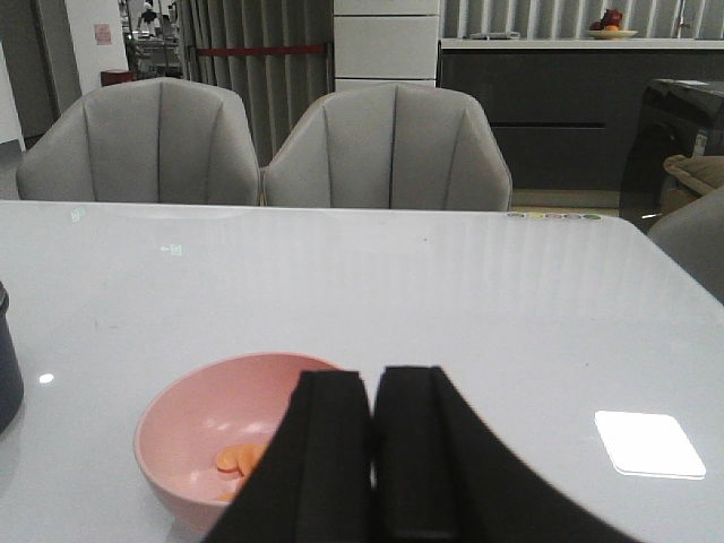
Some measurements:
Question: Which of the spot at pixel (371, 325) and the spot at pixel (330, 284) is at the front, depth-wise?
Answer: The spot at pixel (371, 325)

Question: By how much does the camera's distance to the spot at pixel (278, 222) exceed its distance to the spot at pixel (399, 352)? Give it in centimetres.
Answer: 36.2 centimetres

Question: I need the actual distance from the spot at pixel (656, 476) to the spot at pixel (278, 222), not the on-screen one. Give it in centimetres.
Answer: 63.7 centimetres

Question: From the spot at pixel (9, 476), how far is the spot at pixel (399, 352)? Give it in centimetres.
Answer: 31.1 centimetres

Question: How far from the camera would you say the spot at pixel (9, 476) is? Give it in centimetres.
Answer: 37.5 centimetres

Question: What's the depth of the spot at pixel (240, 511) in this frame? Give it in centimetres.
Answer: 7.4 centimetres

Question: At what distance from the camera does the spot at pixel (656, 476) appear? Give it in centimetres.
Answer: 37.6 centimetres

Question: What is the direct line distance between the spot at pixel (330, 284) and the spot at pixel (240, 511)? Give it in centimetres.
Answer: 58.6 centimetres

